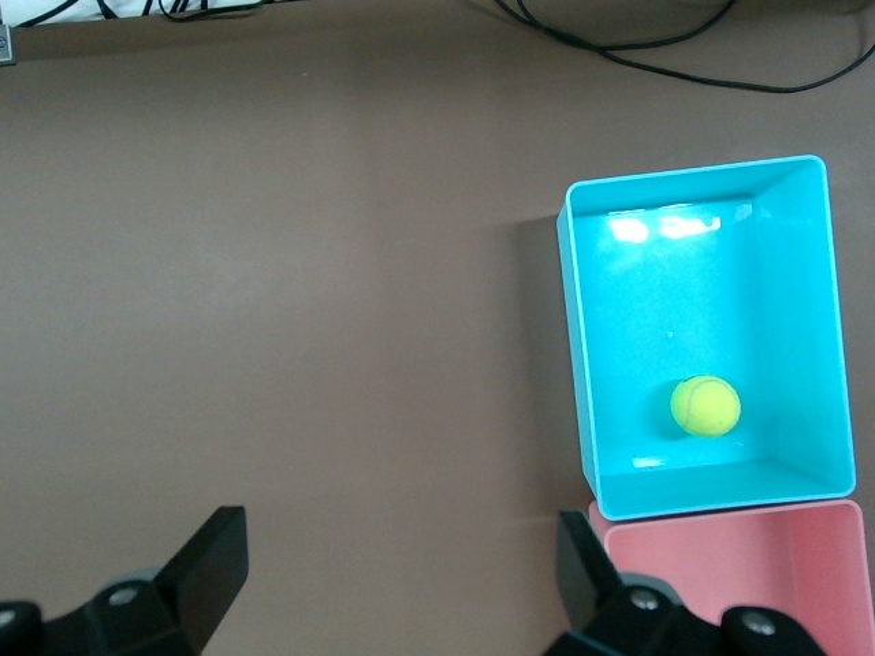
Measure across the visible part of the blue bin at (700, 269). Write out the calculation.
True size ≈ 31.4 cm
Edge pixels: (688, 169), (723, 507)
Size in pixels = sqrt((723 - 688)^2 + (507 - 169)^2) = 340 px
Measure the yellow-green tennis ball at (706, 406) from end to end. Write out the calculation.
True size ≈ 6.1 cm
Edge pixels: (706, 376), (706, 436)
Size in pixels = 436 - 376 = 60 px
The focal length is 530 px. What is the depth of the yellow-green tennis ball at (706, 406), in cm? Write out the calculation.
Depth = focal length * true size / size in pixels = 530 * 6.1 / 60 = 53.9 cm
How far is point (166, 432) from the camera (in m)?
0.61
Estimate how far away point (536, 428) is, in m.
0.59
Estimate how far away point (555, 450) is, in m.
0.59
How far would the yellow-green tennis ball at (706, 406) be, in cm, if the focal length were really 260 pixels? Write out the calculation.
Depth = focal length * true size / size in pixels = 260 * 6.1 / 60 = 26.4 cm
